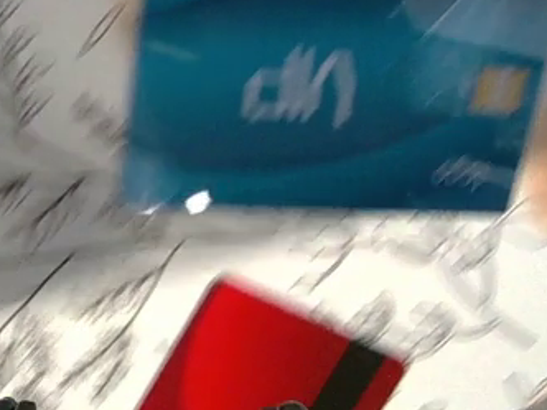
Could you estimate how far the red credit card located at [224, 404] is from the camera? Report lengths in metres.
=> 0.147
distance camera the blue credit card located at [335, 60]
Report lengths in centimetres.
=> 13.3
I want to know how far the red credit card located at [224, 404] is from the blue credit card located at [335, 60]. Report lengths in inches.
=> 2.8
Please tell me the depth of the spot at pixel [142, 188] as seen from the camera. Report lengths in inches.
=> 4.9
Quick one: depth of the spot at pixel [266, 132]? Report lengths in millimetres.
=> 131
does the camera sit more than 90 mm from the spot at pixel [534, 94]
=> yes
